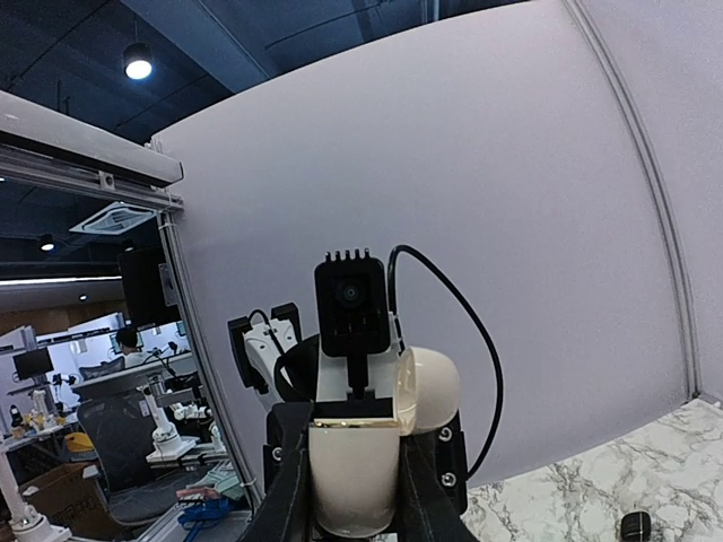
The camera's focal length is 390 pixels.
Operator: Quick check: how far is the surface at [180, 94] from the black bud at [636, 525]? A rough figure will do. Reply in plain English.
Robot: My estimate is 402 cm.
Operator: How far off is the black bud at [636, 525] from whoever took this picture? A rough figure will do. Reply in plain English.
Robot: I'd estimate 34 cm.
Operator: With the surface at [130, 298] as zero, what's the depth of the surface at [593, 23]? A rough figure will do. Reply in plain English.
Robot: That's about -25 cm.
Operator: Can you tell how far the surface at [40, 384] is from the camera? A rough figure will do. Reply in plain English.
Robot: Depth: 245 cm.
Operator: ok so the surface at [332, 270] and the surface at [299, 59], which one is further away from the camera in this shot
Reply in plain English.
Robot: The surface at [299, 59] is deeper.
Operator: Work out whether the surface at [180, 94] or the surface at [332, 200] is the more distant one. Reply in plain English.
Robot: The surface at [180, 94], I'd say.
